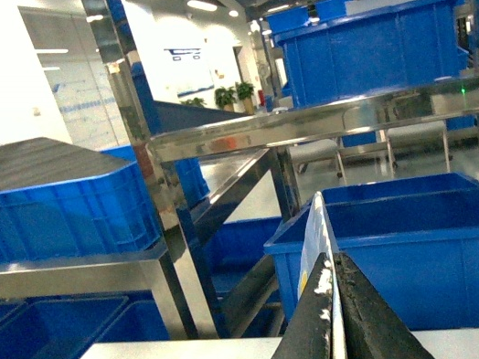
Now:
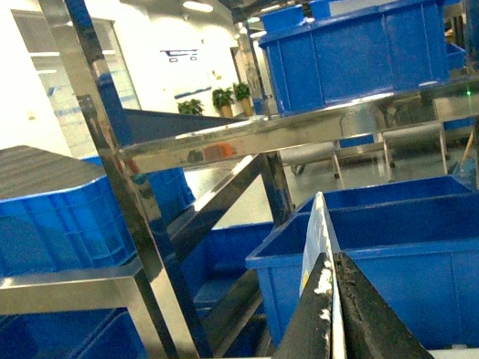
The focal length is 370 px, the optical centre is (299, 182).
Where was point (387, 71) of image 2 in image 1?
[399, 69]
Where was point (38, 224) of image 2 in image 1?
[65, 210]
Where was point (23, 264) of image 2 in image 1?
[48, 249]
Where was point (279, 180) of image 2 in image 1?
[287, 176]
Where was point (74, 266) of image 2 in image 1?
[98, 251]
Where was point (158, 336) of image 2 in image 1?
[180, 317]
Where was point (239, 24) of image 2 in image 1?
[253, 22]
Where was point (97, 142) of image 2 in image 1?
[128, 130]
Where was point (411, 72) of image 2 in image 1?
[423, 70]
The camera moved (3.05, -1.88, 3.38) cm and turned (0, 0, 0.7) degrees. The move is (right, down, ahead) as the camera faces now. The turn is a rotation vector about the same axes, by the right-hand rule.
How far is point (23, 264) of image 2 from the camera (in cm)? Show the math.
In image 1: (48, 249)
Lens distortion: too large to triangulate
Depth ≈ 72.0 cm
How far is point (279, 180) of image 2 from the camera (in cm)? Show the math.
In image 1: (287, 176)
Lens distortion: small
With the camera's turn undone = (287, 176) rotated by (0, 0, -0.7) degrees = (287, 176)
Shift in x = 287 - 279 = 8 px, too small to triangulate
Depth ≈ 125.2 cm
